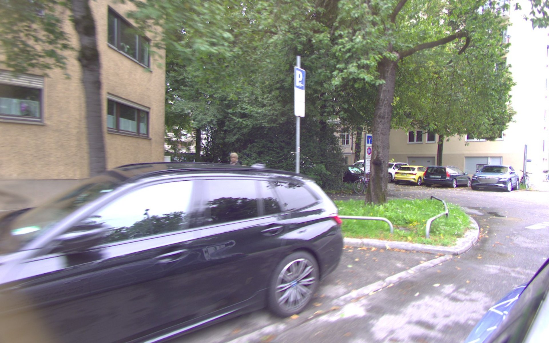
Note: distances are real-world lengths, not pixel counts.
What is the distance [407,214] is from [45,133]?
9.61 metres

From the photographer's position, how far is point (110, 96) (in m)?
9.66

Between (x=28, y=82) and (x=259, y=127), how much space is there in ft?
27.0

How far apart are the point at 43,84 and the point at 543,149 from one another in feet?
112

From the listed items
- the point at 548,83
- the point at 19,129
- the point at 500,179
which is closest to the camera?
the point at 19,129

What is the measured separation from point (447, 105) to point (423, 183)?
1045 centimetres

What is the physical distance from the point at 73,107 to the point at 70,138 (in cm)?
86

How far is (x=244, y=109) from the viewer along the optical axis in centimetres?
1310

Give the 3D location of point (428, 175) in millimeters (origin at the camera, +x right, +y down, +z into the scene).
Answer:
(10817, 501, 19509)

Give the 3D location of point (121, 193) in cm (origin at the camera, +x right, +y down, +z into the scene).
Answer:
(-109, 18, 207)

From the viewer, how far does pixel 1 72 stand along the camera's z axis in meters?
5.85

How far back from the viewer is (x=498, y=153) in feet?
82.4

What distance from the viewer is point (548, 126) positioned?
26589mm

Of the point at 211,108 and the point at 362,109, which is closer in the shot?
the point at 211,108

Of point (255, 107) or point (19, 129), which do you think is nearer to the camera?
point (19, 129)

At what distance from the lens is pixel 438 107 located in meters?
12.9

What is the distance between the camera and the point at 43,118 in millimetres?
7713

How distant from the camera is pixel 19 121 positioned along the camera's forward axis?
7.40m

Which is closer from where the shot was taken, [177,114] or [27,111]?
[27,111]

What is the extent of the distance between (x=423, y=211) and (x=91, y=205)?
22.9 ft

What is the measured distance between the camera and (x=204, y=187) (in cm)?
241

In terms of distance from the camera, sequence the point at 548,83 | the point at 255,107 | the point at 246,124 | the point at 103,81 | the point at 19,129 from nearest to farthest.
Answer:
the point at 103,81
the point at 19,129
the point at 255,107
the point at 246,124
the point at 548,83

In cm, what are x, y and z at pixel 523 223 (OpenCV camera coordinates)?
(655, 138, 735)
